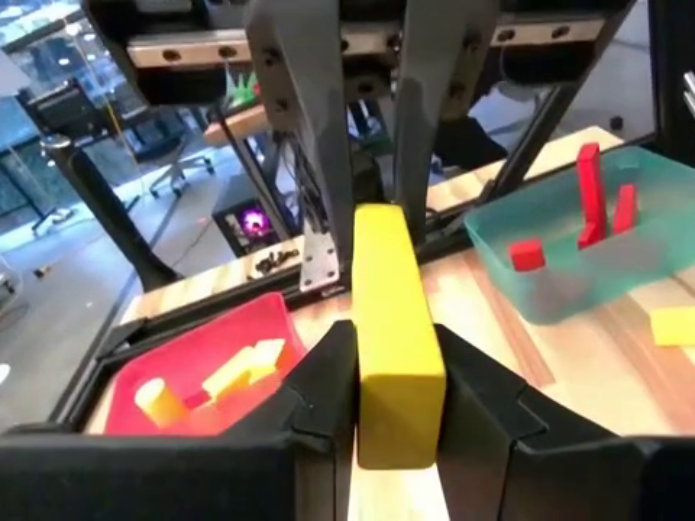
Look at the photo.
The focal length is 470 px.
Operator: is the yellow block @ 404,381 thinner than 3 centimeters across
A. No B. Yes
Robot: B. Yes
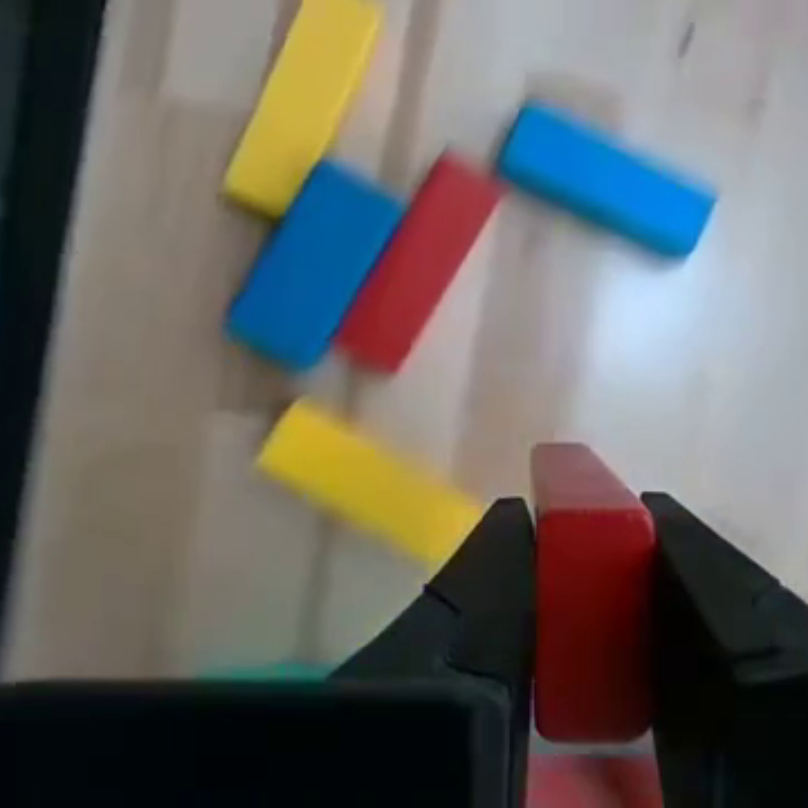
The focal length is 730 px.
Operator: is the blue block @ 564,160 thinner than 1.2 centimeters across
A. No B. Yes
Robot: A. No
